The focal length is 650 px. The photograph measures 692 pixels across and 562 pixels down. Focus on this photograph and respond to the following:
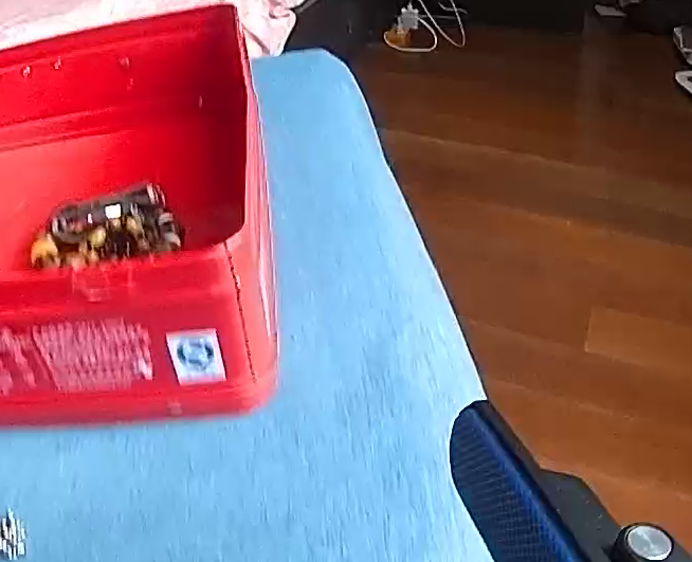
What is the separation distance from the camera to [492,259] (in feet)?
3.529

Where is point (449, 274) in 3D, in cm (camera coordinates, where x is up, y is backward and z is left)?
(0.9, -105.5, -16.9)

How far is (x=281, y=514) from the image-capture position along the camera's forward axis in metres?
0.184

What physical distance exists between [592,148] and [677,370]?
2.021 ft

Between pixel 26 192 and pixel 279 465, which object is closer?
pixel 279 465

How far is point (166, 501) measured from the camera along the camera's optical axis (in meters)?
0.187

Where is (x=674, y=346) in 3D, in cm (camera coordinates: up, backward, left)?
(-10.6, -90.0, -50.6)

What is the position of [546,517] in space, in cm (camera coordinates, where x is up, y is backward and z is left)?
(-3.2, -8.3, -2.9)

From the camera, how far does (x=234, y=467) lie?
0.197 m

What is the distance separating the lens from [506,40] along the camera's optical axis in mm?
1817

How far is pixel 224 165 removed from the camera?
13.16 inches

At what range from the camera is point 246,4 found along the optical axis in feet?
3.870

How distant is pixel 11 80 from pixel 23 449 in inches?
9.68

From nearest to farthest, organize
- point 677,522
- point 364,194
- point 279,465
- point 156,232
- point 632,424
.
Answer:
1. point 279,465
2. point 156,232
3. point 364,194
4. point 677,522
5. point 632,424

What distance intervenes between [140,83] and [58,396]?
227 mm

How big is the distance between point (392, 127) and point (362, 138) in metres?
1.111

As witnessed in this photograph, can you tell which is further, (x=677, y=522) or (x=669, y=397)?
(x=669, y=397)

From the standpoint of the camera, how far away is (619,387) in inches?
33.69

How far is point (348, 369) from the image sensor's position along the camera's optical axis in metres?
0.226

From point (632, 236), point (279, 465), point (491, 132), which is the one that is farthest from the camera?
point (491, 132)

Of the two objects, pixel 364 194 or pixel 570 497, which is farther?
pixel 364 194

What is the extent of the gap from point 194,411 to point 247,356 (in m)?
0.030

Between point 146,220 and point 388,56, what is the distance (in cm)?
159.5
